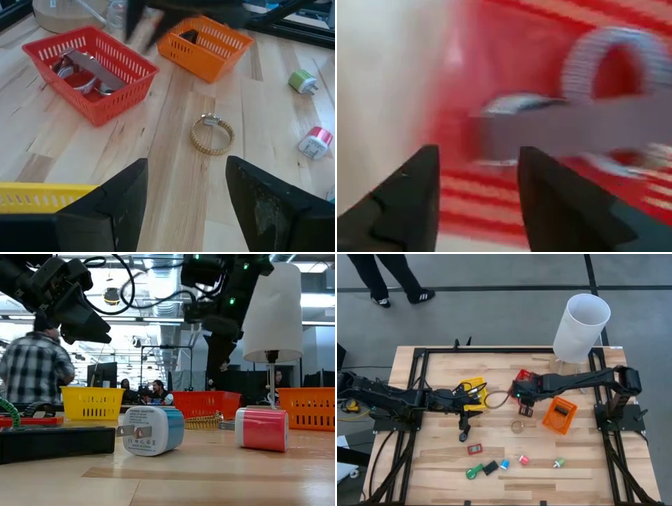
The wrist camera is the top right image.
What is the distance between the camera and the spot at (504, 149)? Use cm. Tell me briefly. It's 18.4 centimetres away.
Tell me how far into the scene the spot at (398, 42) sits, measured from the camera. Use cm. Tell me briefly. 18.6 centimetres, roughly.
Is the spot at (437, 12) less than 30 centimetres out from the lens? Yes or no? yes
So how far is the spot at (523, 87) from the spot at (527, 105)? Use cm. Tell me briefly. approx 1.7 centimetres
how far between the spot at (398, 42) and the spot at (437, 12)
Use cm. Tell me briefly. 2.4 centimetres
